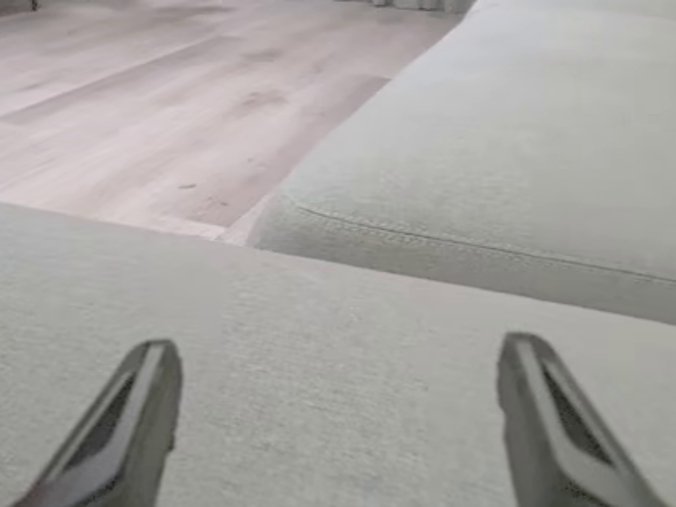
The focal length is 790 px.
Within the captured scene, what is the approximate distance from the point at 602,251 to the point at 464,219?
98 millimetres

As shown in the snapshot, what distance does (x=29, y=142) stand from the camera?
1.708 metres

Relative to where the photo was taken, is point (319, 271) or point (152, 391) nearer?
point (152, 391)

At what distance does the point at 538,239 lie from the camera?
22.11 inches

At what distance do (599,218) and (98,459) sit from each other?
1.758 feet

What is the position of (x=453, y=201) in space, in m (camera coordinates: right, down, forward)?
(0.085, -0.038, 0.593)

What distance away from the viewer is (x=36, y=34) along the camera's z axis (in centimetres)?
264.5

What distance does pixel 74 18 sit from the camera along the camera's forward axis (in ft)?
9.477

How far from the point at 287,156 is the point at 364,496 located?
4.947 feet

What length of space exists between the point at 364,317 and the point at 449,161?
310 mm

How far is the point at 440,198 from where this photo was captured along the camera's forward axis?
0.597m

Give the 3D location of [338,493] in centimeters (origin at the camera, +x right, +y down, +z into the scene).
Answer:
(0.0, 7.6, 24.6)

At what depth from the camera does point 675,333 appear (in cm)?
39.0

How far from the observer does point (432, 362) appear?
0.325m

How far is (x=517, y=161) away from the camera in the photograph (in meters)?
0.643

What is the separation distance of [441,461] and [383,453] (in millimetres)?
20

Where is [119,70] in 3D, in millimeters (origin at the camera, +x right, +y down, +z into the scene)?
(-624, -523, 2290)

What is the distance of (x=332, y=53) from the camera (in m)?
2.679

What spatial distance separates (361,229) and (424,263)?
5.3cm
